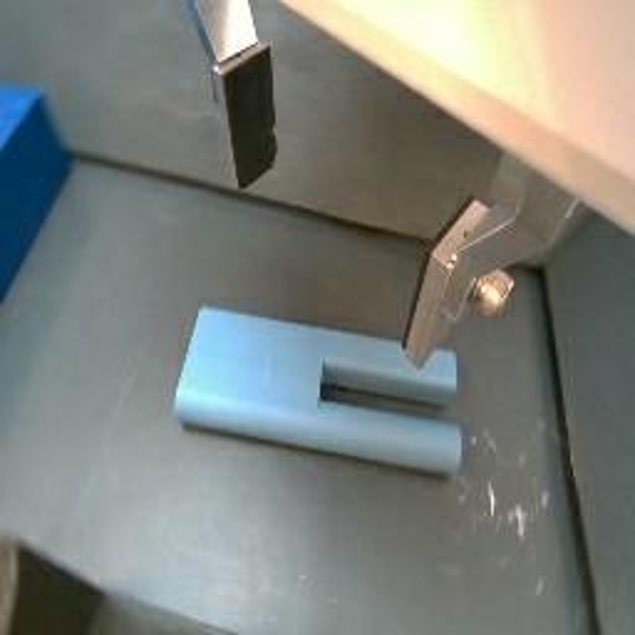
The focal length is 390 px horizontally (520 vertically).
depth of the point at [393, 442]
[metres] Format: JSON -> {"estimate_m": 0.199}
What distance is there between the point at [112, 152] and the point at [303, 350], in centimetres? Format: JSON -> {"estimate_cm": 20.9}
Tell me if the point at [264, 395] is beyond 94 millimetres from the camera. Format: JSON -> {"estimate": true}
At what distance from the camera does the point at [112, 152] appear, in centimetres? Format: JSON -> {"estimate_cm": 30.5}
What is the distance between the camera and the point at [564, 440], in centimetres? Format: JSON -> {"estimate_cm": 22.3}
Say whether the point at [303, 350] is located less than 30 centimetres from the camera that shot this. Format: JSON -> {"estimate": true}
